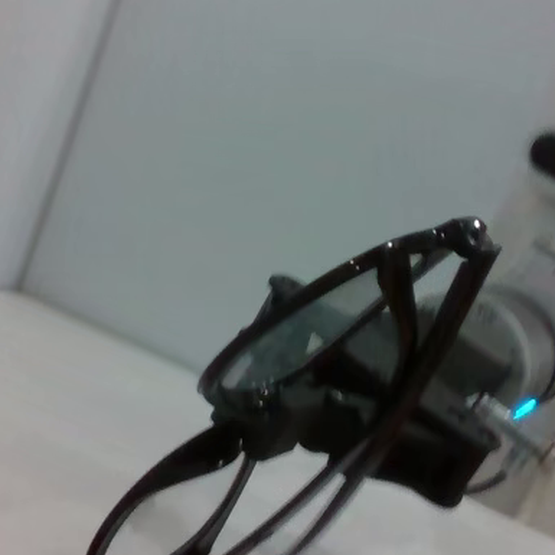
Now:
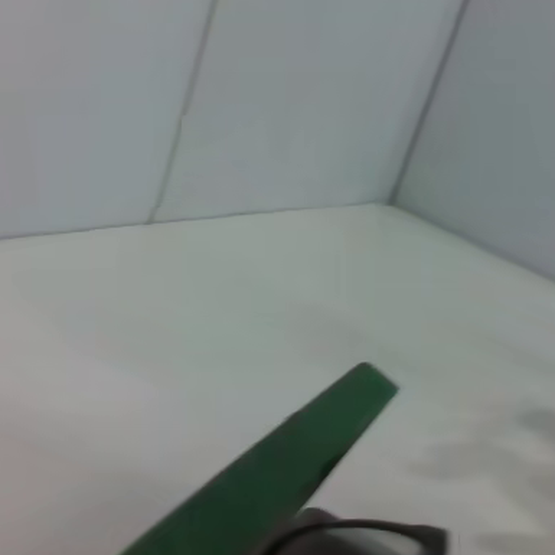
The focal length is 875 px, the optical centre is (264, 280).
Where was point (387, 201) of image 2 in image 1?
[12, 287]
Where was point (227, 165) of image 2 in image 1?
out of view
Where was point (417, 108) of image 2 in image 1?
[40, 190]
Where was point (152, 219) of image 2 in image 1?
out of view
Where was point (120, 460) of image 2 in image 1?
out of view
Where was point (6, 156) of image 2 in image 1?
out of view
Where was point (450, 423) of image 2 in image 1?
out of view
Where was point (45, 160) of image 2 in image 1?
out of view
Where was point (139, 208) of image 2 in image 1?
out of view
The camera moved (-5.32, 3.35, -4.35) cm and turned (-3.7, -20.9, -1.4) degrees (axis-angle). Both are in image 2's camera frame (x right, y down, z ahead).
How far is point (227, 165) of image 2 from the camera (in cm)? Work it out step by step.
Same point in image 1: out of view, so can't triangulate
Depth by eye ≈ 66.3 cm
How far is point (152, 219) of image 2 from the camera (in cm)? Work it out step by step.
Same point in image 1: out of view, so can't triangulate
Depth by eye ≈ 62.1 cm
